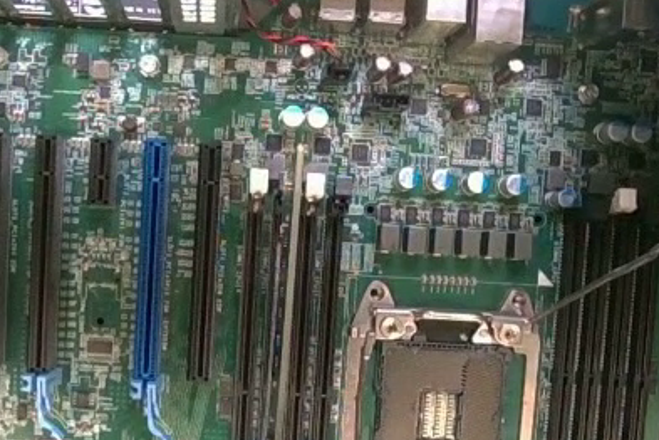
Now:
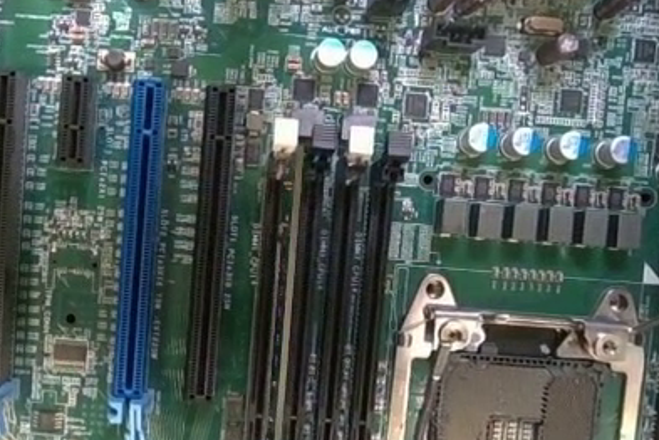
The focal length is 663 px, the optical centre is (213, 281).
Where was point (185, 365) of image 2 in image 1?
[188, 354]
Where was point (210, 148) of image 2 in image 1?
[203, 190]
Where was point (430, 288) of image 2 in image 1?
[373, 292]
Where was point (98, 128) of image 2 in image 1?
[118, 175]
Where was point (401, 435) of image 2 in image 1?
[354, 405]
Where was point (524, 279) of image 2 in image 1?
[445, 284]
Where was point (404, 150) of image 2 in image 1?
[347, 191]
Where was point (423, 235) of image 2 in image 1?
[367, 252]
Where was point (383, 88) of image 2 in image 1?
[334, 140]
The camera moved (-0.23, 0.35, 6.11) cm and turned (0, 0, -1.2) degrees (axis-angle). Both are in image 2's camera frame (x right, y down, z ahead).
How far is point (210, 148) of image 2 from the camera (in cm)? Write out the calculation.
Same point in image 1: (203, 190)
Lens distortion: small
With the camera's turn undone = (203, 190) rotated by (0, 0, 1.2) degrees = (205, 190)
Parallax in y = 190 - 148 = 42 px
Pixels from centre = 190 - 281 = -91 px
Depth = (focal length · move down - pixels from centre · move ahead) / parallax = (663 · 0.35 - (-91) · 6.11) / 42 = (232.05 - (-556.01)) / 42 = 788.06 / 42 = 18.8 cm
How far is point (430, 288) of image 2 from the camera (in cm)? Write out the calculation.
Same point in image 1: (373, 292)
Lens distortion: small
With the camera's turn undone = (373, 292) rotated by (0, 0, 1.2) degrees = (373, 295)
Parallax in x = 373 - 430 = -57 px
Pixels from centre = 373 - 213 = 160 px
Depth = (focal length · move right - pixels from centre · move ahead) / parallax = (663 · (-0.23) - 160 · 6.11) / (-57) = (-152.49 - 977.6) / (-57) = -1130.09 / (-57) = 19.8 cm
